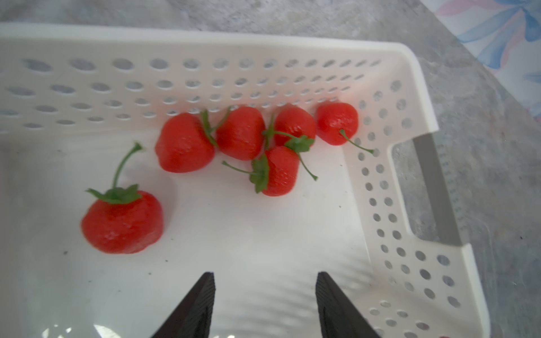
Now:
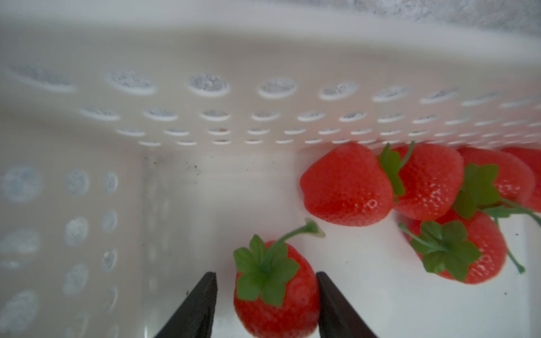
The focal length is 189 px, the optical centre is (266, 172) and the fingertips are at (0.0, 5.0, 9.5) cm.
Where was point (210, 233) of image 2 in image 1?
[80, 200]
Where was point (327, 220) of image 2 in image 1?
[174, 171]
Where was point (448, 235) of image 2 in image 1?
[258, 164]
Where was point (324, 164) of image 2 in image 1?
[163, 131]
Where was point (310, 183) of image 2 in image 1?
[159, 147]
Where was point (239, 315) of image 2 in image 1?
[85, 234]
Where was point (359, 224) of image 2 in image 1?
[194, 168]
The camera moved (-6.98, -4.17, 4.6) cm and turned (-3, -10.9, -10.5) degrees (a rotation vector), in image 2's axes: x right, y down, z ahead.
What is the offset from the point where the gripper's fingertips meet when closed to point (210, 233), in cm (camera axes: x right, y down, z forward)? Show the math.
Same point in image 1: (80, 200)
Lens distortion: small
Corrected for the turn = (80, 200) rotated by (3, 10.9, 10.5) degrees = (140, 160)
Shift in y = 160 - 233 = -73 px
Pixels from centre = 160 - 172 = -12 px
Depth = (focal length * move down - pixels from centre * move ahead) / shift = (189 * (-4.17) - (-12) * 4.6) / (-73) = (-788.13 - (-55.2)) / (-73) = -732.93 / (-73) = 10.0 cm
Right of the camera = (x - centre x) * depth / focal length = (210 - 266) * 10.0 / 189 = -3.0 cm
Down from the camera = (y - centre y) * depth / focal length = (233 - 172) * 10.0 / 189 = 3.2 cm
Offset = (right, down, depth) - fingertips = (-3.0, 3.2, 10.0) - (0.0, 5.0, 9.5) = (-3.0, -1.8, 0.5) cm
Would closing now pinch that exact spot? maybe
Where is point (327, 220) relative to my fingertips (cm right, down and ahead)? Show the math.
Same point in image 1: (174, 171)
Lens distortion: small
Corrected for the turn = (174, 171) rotated by (3, 10.9, 10.5) degrees = (217, 149)
Shift in x = 217 - 327 = -110 px
Pixels from centre = 217 - 266 = -49 px
Depth = (focal length * move right - pixels from centre * move ahead) / shift = (189 * (-6.98) - (-49) * 4.6) / (-110) = (-1319.22 - (-225.4)) / (-110) = -1093.82 / (-110) = 9.9 cm
Right of the camera ~ 3.3 cm
Down from the camera ~ 2.4 cm
Offset = (right, down, depth) - fingertips = (3.3, 2.4, 9.9) - (0.0, 5.0, 9.5) = (3.3, -2.6, 0.4) cm
Would closing now pinch that exact spot? no
